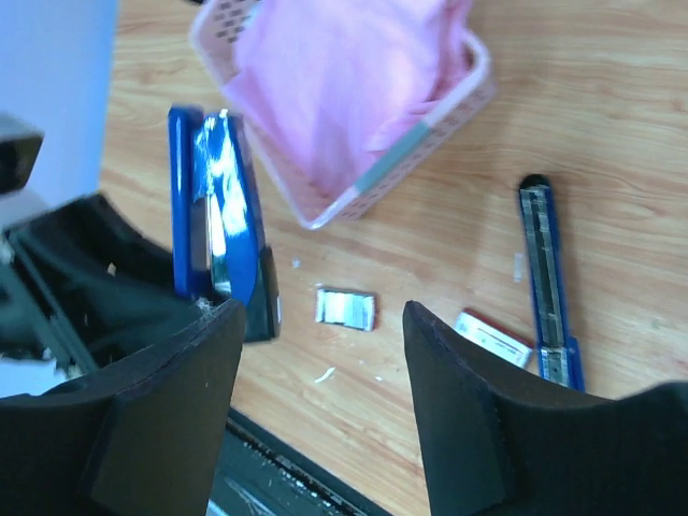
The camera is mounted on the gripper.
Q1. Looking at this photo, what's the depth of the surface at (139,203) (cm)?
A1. Around 68.7 centimetres.

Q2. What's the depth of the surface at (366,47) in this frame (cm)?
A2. I'd estimate 37.8 centimetres.

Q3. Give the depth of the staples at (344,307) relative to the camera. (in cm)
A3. The staples at (344,307) sits about 46.6 centimetres away.

